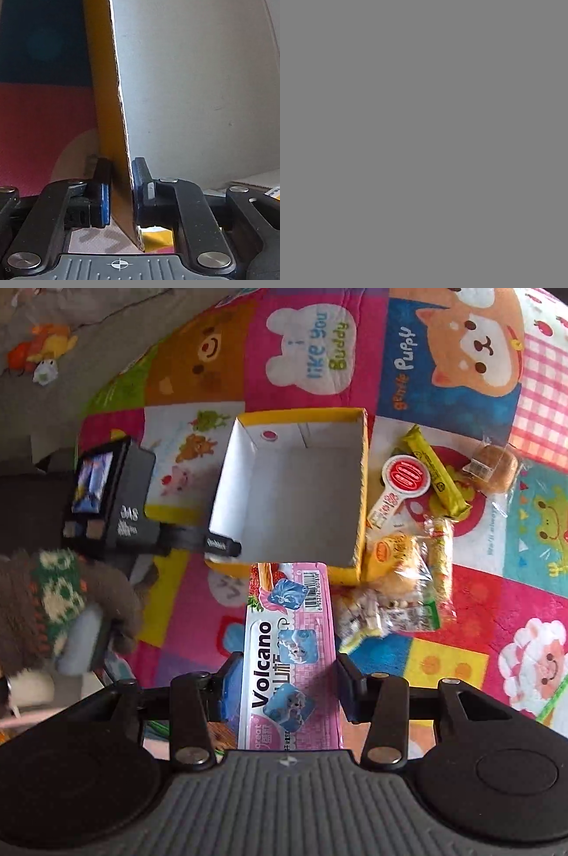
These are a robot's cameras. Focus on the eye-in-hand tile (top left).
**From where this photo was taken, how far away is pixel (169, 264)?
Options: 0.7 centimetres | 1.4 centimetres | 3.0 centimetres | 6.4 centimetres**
6.4 centimetres

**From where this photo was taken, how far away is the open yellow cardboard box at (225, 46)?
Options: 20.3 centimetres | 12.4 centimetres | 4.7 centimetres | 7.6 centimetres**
20.3 centimetres

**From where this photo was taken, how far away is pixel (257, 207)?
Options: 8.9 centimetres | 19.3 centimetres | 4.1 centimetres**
8.9 centimetres

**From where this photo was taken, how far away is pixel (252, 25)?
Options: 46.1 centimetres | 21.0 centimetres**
21.0 centimetres

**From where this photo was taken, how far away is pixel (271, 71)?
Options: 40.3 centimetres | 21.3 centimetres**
21.3 centimetres

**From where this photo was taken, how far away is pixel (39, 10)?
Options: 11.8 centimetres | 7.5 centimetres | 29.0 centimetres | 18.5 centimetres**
18.5 centimetres

